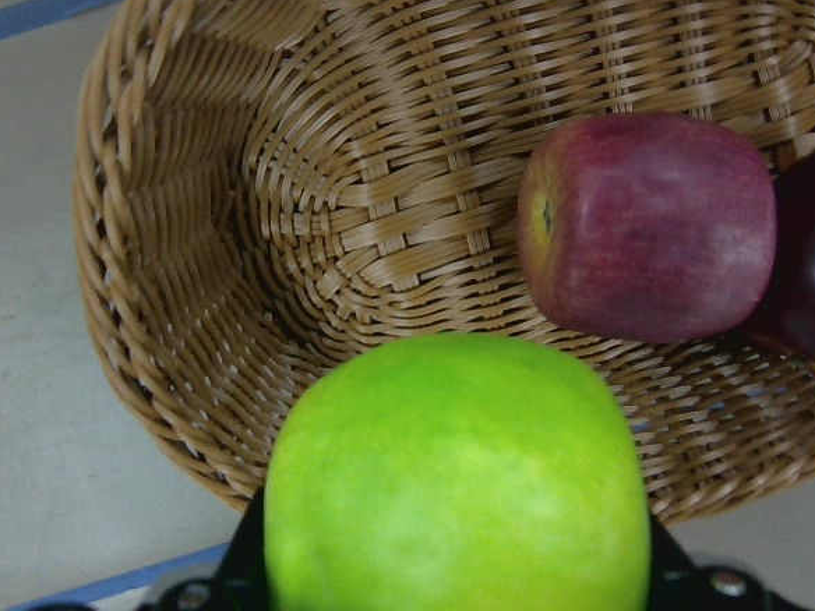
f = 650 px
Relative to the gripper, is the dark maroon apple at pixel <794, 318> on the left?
No.
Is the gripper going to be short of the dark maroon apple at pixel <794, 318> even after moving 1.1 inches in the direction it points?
Yes.
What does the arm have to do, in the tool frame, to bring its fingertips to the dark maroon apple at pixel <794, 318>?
Right 4.8 inches, then up 1.5 inches, then forward 2.3 inches.
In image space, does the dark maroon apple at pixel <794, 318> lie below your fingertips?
No.
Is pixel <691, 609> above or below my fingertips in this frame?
Below.
